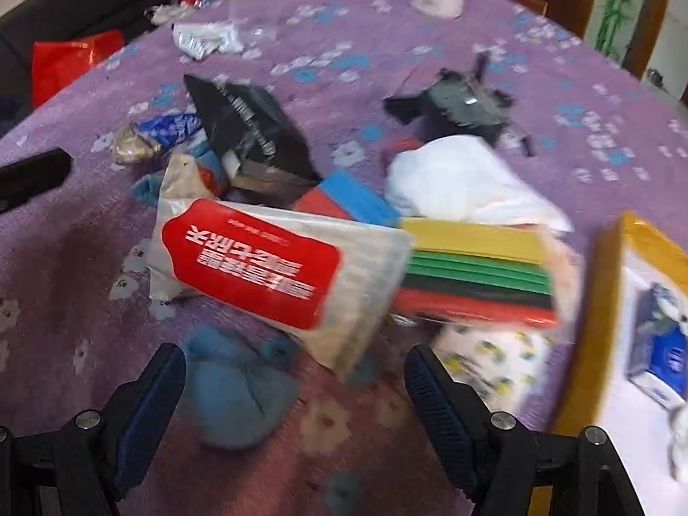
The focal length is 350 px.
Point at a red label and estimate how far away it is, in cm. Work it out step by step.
Location: (243, 262)
Edges: (162, 230), (327, 292)
Size in the image = √((327 - 162)² + (292 - 230)²) = 176 px
True size ≈ 7.9 cm
Distance from the camera = focal length × true size / size in the image = 350 × 7.9 / 176 = 15.7 cm
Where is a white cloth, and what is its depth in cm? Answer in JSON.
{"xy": [454, 178], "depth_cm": 16.6}
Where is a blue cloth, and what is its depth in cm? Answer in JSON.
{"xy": [240, 391], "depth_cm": 15.8}
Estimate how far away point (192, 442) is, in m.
0.144
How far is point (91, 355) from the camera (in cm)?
16.8
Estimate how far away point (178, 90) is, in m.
0.319
